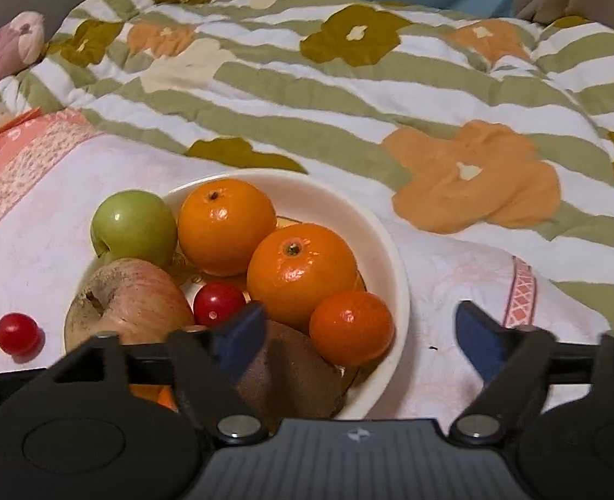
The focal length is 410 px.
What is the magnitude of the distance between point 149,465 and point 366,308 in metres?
0.13

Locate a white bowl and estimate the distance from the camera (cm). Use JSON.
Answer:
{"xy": [395, 258], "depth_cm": 21.1}

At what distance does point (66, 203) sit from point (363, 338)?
312 mm

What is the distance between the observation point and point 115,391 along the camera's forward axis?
0.07 metres

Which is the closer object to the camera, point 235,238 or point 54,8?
point 235,238

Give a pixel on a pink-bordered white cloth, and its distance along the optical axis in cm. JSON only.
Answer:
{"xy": [25, 182], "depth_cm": 37.3}

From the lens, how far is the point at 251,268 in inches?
8.47

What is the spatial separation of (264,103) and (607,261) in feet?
2.10

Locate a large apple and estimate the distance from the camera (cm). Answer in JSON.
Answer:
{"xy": [131, 302], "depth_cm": 17.0}

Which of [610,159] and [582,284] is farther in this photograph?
[610,159]

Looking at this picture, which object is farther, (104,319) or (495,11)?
(495,11)

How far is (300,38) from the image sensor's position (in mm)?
877

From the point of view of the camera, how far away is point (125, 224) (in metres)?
0.21

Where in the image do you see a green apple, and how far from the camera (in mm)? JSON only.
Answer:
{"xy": [134, 226], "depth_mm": 213}

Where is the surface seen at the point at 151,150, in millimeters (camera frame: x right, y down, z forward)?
(-163, -99, 390)

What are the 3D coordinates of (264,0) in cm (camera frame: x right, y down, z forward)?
(-15.3, -75.8, 107.8)

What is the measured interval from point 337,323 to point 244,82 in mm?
725

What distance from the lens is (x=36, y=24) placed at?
86.7 cm

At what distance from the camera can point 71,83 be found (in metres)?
0.91

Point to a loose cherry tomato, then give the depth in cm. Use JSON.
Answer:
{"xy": [17, 335], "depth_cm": 22.3}

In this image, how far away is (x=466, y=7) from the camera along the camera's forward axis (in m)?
1.11

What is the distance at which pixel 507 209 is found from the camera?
495 mm

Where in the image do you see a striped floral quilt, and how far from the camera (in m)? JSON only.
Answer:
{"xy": [406, 95], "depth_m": 0.663}
